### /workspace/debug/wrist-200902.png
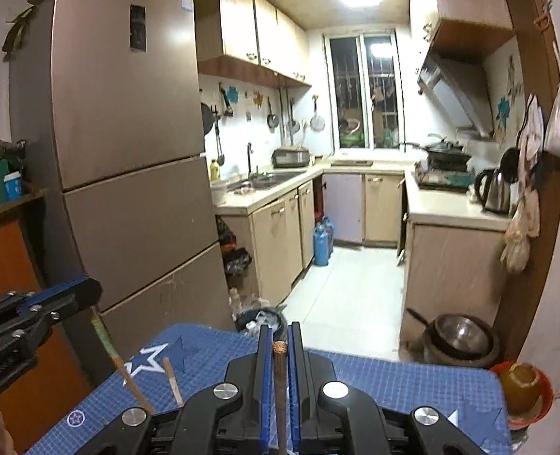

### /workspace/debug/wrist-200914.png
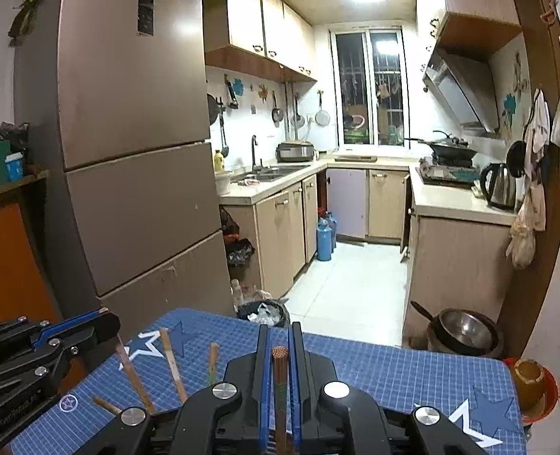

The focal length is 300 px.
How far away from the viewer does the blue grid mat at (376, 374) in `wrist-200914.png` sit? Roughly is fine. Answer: 44 cm
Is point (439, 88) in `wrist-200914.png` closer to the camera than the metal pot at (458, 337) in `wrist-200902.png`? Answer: No
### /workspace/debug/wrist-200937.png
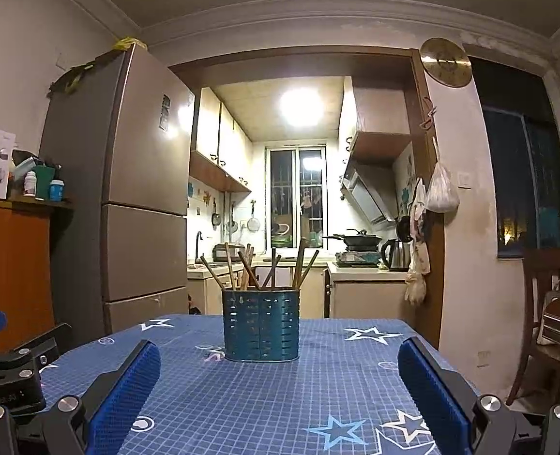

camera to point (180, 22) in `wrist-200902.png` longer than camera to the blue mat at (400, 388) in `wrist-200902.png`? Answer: Yes
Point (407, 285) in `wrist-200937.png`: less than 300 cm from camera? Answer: Yes
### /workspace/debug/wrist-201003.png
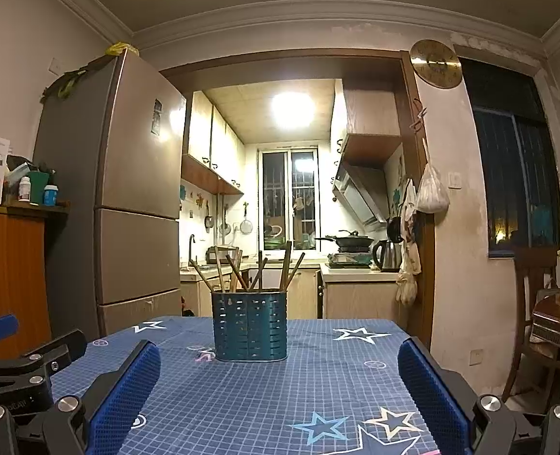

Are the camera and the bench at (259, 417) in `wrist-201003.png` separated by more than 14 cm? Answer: Yes
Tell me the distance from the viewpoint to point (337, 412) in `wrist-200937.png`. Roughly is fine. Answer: 33 cm
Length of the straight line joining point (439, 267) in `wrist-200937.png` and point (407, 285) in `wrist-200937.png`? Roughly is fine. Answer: 21 cm
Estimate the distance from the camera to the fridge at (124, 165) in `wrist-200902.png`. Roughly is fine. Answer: 74 cm
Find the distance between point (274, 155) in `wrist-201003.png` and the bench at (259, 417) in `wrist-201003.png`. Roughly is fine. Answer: 376 cm
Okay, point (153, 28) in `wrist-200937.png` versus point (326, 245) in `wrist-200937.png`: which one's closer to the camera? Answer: Point (153, 28) in `wrist-200937.png`
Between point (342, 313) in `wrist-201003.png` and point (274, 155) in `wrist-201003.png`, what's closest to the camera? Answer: Point (342, 313) in `wrist-201003.png`
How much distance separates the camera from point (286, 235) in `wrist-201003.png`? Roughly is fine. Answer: 384 cm
